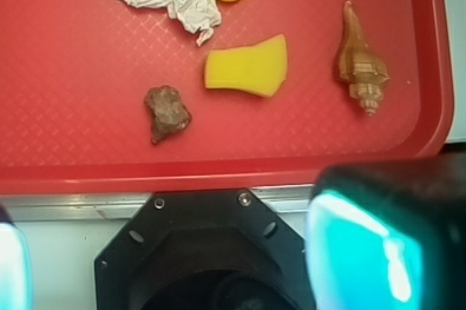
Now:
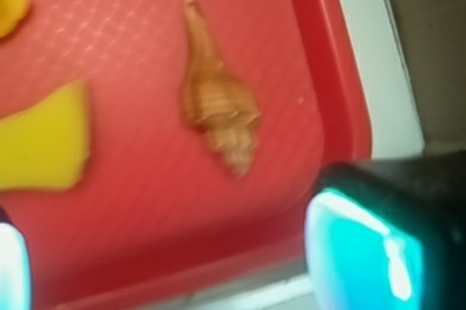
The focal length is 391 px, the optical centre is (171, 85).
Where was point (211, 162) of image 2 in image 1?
[346, 107]
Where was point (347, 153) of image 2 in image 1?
[435, 119]
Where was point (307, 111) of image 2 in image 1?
[411, 89]
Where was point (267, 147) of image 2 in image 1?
[382, 106]
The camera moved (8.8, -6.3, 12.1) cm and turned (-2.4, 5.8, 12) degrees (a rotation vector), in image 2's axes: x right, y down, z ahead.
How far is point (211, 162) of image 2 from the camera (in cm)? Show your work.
In image 1: (346, 107)
Lens distortion: small
Corrected for the turn = (346, 107) rotated by (2.4, -5.8, -12) degrees = (300, 59)
Parallax in y = 59 − 162 = -103 px
Pixels from centre = 59 − 85 = -26 px
Depth = (focal length × move down − pixels from centre × move ahead) ÷ parallax = (391 × (-6.3) − (-26) × 12.1) ÷ (-103) = (-2463.3 − (-314.6)) ÷ (-103) = -2148.7 ÷ (-103) = 20.9 cm
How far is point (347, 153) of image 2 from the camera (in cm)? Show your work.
In image 1: (435, 119)
Lens distortion: too large to triangulate
Estimated depth ≈ 20.2 cm
